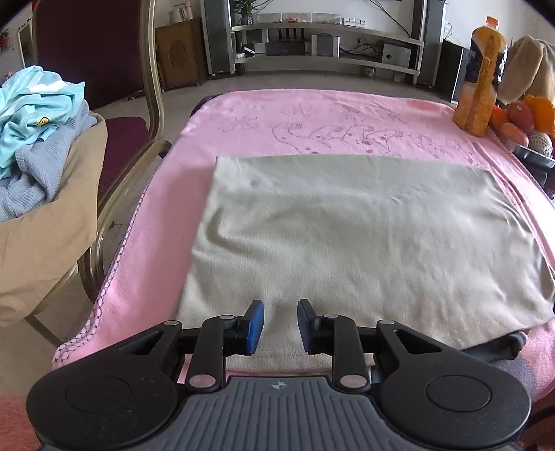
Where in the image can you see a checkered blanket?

no checkered blanket visible

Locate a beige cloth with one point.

<347, 236>

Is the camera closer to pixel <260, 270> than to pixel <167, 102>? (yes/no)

yes

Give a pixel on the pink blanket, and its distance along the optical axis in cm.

<312, 115>, 42.0 cm

